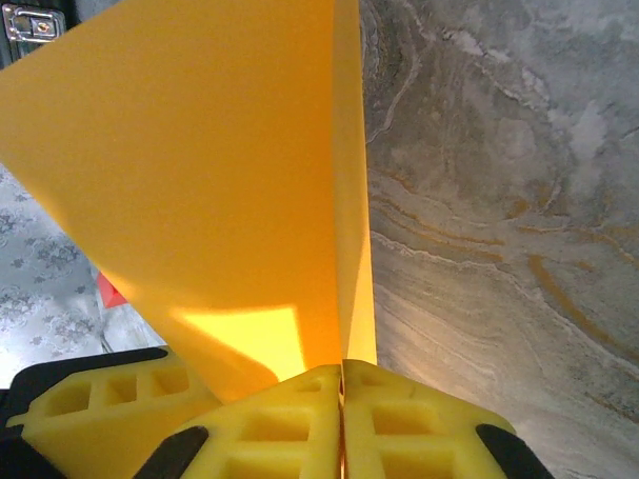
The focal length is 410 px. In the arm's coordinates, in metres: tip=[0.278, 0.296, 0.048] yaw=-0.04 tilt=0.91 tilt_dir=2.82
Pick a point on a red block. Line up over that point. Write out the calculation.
Red block: pixel (106, 295)
Spot straight below the gripper: (432, 338)
Offset right in the image ≈ -0.302 m
Offset up in the image ≈ -0.068 m (as if seen from straight overhead; perspective puts the point's pixel above the landing spot)
Image right, in the arm's axes = (cos(yaw), sin(yaw)) = (cos(-0.04), sin(-0.04)) = (0.999, -0.040)
Image up, in the arm's axes = (-sin(yaw), cos(yaw)) = (0.040, 0.999)
Move = offset right · image right + offset up · image up = -0.302 · (0.999, -0.040) + (-0.068) · (0.040, 0.999) = (-0.304, -0.056) m
Goal = tip + move = (0.278, 0.296) + (-0.304, -0.056) = (-0.026, 0.240) m
Distance to move = √((-0.304)² + (-0.056)²) = 0.309 m
Already lined up (within 0.02 m)? 0.309 ≥ 0.02, so no
